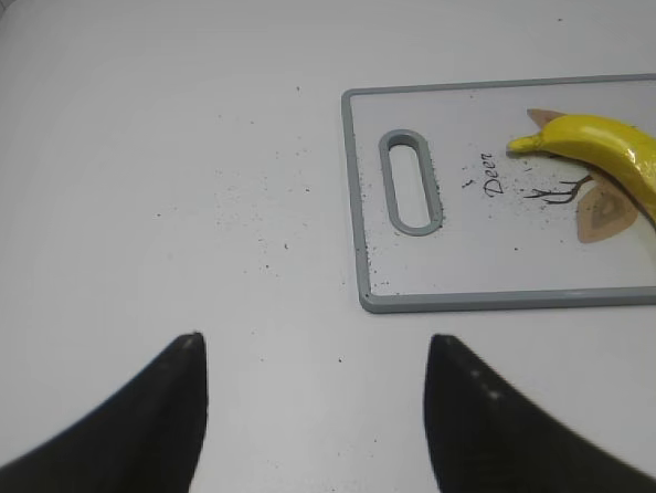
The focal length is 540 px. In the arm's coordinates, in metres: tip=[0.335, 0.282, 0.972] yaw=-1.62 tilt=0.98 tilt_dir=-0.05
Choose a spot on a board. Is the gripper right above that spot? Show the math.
Board: at (457, 260)
Going straight down, the gripper lands: below the image
Offset right in the image ≈ 0.105 m
Offset up in the image ≈ 0.165 m
Image right, in the arm's axes = (cos(yaw), sin(yaw)) = (cos(-1.62), sin(-1.62)) = (-0.049, -0.999)
Image up, in the arm's axes = (-sin(yaw), cos(yaw)) = (0.999, -0.049)
Move = offset right × image right + offset up × image up = 0.105 × (-0.049, -0.999) + 0.165 × (0.999, -0.049) = (0.160, -0.113) m
New position = tip + move = (0.335, 0.282) + (0.160, -0.113) = (0.495, 0.169) m
Distance to move = √(0.160² + (-0.113)²) = 0.196 m
Lined up (within 0.02 m)? 0.196 ≥ 0.02, so no
